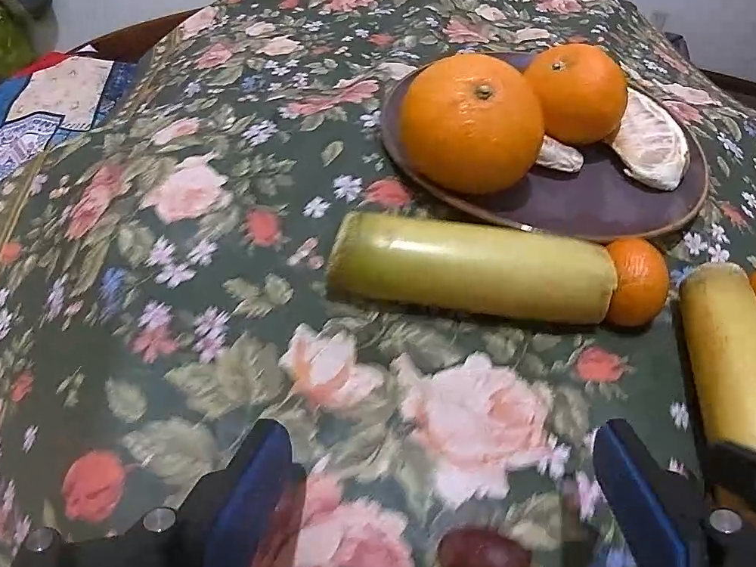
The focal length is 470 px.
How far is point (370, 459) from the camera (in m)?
0.143
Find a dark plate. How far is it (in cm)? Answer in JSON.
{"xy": [596, 202], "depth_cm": 23.3}
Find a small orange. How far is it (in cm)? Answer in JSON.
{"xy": [642, 288], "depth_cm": 17.5}
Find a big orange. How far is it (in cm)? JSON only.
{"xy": [470, 113], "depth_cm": 18.3}
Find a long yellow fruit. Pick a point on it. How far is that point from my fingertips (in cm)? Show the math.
Where the fingertips would meet: at (443, 424), depth ≈ 13.1 cm
Long yellow fruit: at (382, 257), depth ≈ 16.9 cm
Ahead = object depth - fingertip depth = 16.9 - 13.1 = 3.8 cm
Right of the fingertips ≈ -2.3 cm
Down from the fingertips ≈ -5.1 cm
Total distance = √(ahead² + right² + down²) = √(3.8² + (-2.3)² + (-5.1)²) = 6.8 cm
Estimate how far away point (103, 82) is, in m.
0.593
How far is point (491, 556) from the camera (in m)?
0.118
